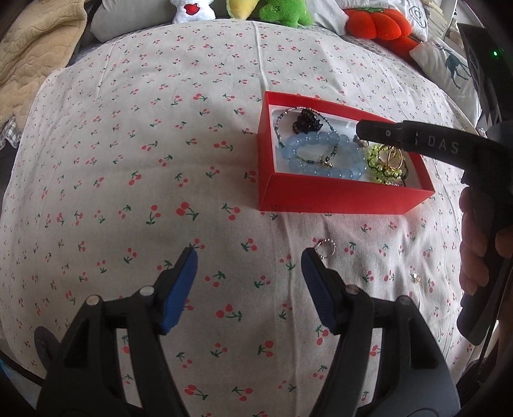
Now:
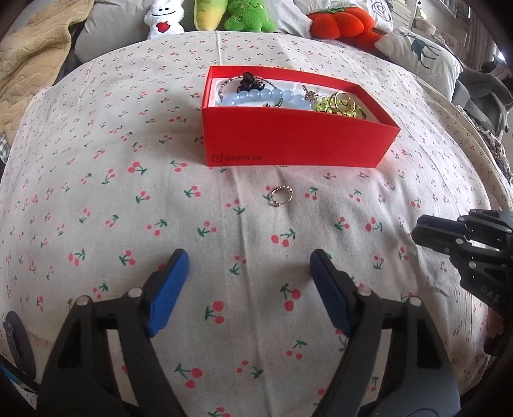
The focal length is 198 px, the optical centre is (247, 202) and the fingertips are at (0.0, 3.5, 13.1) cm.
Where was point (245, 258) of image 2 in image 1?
[291, 306]
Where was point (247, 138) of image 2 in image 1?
[306, 198]
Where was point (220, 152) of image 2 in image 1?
[276, 203]
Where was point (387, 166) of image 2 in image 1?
[413, 213]
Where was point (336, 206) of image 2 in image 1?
[367, 261]
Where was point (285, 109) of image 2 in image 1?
[347, 179]
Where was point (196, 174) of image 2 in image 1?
[250, 223]
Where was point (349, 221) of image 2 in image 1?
[374, 273]
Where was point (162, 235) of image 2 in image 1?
[220, 287]
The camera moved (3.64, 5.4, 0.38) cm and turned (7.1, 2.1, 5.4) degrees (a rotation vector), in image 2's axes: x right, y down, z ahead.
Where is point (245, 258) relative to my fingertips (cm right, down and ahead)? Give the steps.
Match in image 1: (291, 306)
Lens distortion: too large to triangulate
Depth ≈ 11.3 cm
Right of the camera = (x - centre x) × depth / focal length = (245 - 247) × 11.3 / 198 = -0.1 cm
Down from the camera = (y - centre y) × depth / focal length = (258 - 202) × 11.3 / 198 = 3.2 cm
Offset = (right, down, depth) - fingertips = (-0.1, 3.2, 11.3) - (0.0, 3.5, 13.1) = (-0.1, -0.3, -1.8) cm
Between the fingers? yes
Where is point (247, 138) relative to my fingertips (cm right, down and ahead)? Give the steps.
Match in image 1: (306, 198)
Lens distortion: small
Corrected for the turn = (306, 198) rotated by (-7.1, -2.1, -5.4) degrees = (299, 217)
Parallax in y = 217 - 138 = 79 px
Pixels from centre = 217 - 202 = 15 px
Depth = (focal length × move down - pixels from centre × move ahead) / parallax = (198 × 5.4 - 15 × 0.38) / 79 = (1069.2 - 5.7) / 79 = 1063.5 / 79 = 13.5 cm
Right of the camera ≈ 0.0 cm
Down from the camera ≈ -4.5 cm
Offset = (right, down, depth) - fingertips = (0.0, -4.5, 13.5) - (0.0, 3.5, 13.1) = (0.0, -8.0, 0.4) cm
Between the fingers? no
